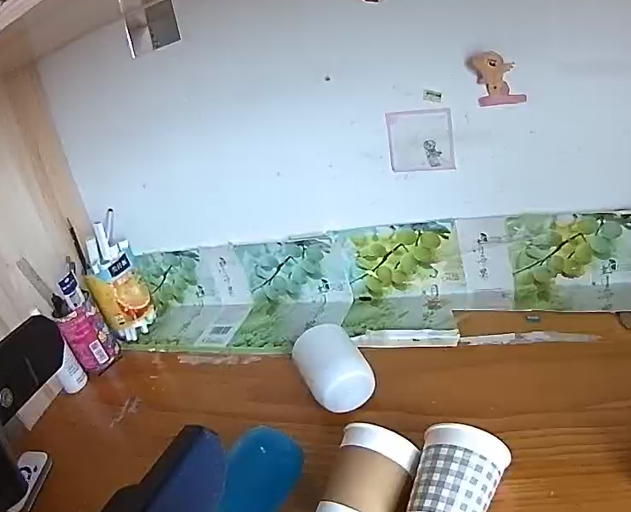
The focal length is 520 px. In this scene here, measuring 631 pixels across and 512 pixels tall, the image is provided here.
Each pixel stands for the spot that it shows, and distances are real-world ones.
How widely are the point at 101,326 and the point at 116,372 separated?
0.070m

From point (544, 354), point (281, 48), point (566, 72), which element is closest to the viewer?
point (566, 72)

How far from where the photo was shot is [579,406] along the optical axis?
422mm

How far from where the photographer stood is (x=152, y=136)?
2.232ft

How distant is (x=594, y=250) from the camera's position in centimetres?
53.7

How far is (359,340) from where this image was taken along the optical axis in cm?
60.3

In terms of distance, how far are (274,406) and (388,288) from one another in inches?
8.52

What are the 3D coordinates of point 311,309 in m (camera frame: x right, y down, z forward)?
(-0.006, 0.072, 0.702)

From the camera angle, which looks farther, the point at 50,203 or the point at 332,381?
the point at 50,203

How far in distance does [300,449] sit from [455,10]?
0.444 meters

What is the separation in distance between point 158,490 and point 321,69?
526 mm

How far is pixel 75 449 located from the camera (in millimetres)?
586

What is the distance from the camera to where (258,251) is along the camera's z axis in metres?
0.712

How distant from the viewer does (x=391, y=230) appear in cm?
62.3

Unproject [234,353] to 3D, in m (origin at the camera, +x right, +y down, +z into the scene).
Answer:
(-0.108, 0.125, 0.670)

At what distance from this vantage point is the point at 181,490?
0.096 metres

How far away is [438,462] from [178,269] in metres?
0.541

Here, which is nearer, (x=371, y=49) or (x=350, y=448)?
(x=350, y=448)

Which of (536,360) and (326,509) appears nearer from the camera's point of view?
(326,509)

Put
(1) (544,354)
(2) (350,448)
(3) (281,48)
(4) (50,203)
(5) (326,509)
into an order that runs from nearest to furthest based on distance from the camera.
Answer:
1. (5) (326,509)
2. (2) (350,448)
3. (1) (544,354)
4. (3) (281,48)
5. (4) (50,203)

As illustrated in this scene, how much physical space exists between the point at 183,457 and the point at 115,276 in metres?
0.676

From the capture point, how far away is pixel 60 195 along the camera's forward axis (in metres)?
0.750

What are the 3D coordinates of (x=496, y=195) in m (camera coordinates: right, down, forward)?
(0.199, -0.069, 0.554)
